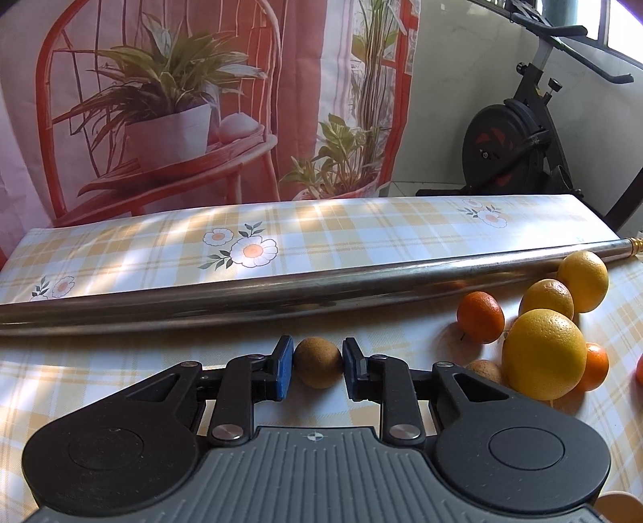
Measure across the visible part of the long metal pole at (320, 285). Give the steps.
True size ≈ 2.5 cm
Endpoints: (319, 271), (324, 312)
Size in pixels = √((324 - 319)² + (312 - 271)²) = 41 px
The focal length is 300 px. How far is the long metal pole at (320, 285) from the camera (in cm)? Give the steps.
Distance from the camera = focal length × true size / size in pixels = 300 × 2.5 / 41 = 18.3 cm
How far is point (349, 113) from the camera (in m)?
0.650
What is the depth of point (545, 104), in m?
0.698
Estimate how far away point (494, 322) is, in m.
0.165
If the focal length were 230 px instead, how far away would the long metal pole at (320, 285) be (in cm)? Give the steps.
Distance from the camera = focal length × true size / size in pixels = 230 × 2.5 / 41 = 14.0 cm
